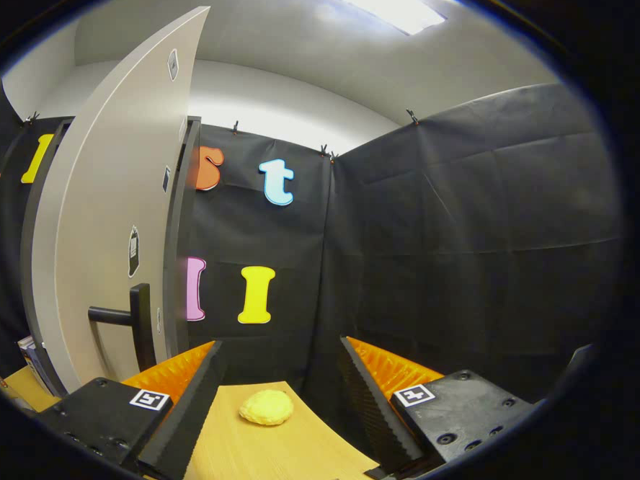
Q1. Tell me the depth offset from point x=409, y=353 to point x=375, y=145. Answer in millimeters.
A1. about 273 millimetres

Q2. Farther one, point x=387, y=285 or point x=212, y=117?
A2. point x=212, y=117

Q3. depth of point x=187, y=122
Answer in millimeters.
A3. about 346 millimetres

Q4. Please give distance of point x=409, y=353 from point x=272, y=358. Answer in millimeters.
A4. about 670 millimetres

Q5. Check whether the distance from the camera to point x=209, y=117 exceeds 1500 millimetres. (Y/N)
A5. N

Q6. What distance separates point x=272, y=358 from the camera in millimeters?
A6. about 978 millimetres

